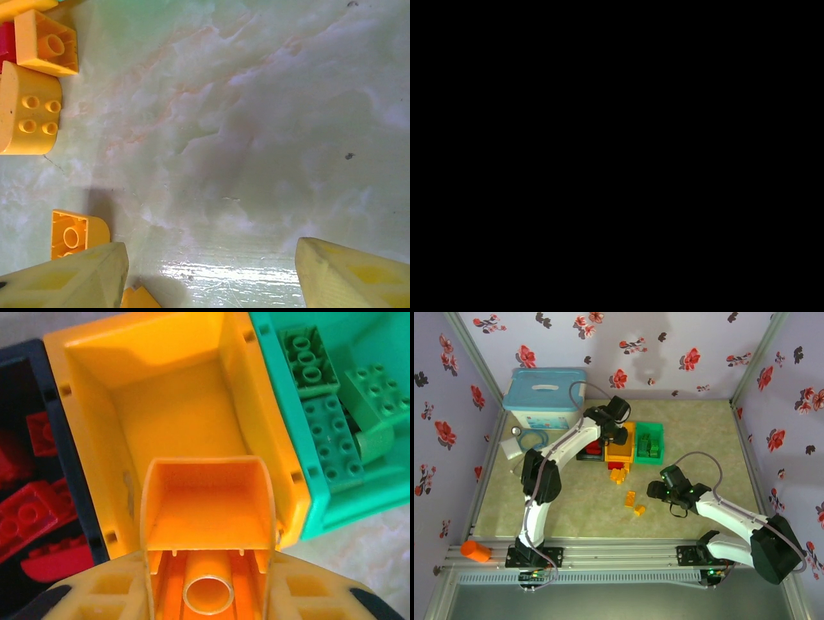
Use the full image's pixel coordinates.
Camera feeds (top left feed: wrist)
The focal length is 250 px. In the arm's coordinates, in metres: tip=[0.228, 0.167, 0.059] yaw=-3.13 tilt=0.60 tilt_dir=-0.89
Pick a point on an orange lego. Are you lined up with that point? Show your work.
Orange lego: pixel (72, 232)
Where the gripper would land, going straight down: (245, 222)
Gap right in the image: about -0.107 m
Gap up in the image: about -0.009 m
Image right, in the arm's axes = (cos(yaw), sin(yaw)) = (cos(-3.13), sin(-3.13)) = (-1.000, -0.012)
Image up, in the arm's axes = (-sin(yaw), cos(yaw)) = (0.012, -1.000)
Move = gap right * image right + gap up * image up = -0.107 * (-1.000, -0.012) + (-0.009) * (0.012, -1.000) = (0.107, 0.010) m
Goal = tip + move = (0.228, 0.167) + (0.107, 0.010) = (0.335, 0.177) m
Length of the move = sqrt(0.107^2 + 0.010^2) = 0.107 m
Lined up (within 0.02 m)? 0.107 >= 0.02, so no
